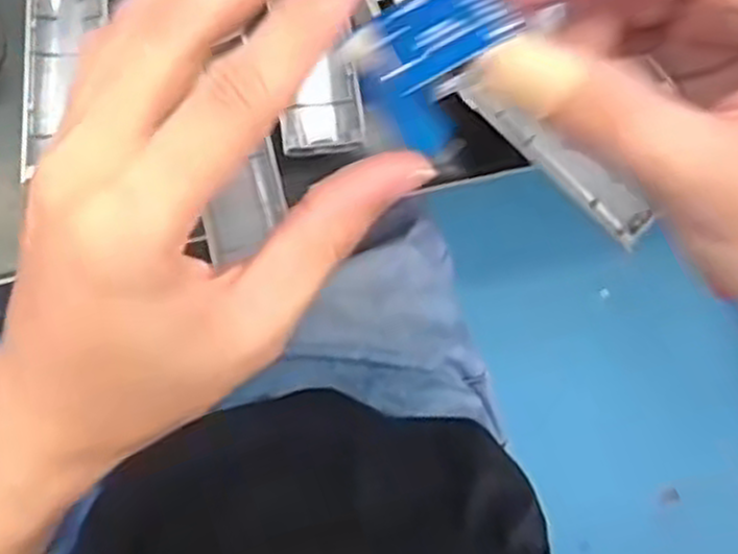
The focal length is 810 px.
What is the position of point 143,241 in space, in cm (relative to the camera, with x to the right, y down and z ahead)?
(-4.9, -0.7, 17.1)

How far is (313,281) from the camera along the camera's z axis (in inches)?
8.13

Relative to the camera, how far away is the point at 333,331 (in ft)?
1.735

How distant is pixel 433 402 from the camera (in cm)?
55.5

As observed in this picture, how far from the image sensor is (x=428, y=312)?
0.549m

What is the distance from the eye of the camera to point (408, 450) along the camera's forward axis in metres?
0.472

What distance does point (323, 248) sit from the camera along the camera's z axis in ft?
0.674

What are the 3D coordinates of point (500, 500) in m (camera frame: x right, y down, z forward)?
(0.060, 0.109, 0.477)

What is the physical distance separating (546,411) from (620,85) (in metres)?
0.587

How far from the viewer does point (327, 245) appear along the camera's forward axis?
206 millimetres

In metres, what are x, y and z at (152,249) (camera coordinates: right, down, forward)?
(-0.047, -0.006, 0.173)

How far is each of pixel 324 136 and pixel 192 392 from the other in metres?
0.158

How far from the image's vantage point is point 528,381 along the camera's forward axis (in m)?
0.754

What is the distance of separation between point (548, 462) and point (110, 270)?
2.098 ft

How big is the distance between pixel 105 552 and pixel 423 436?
180 mm

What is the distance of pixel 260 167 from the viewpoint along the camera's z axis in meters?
0.326
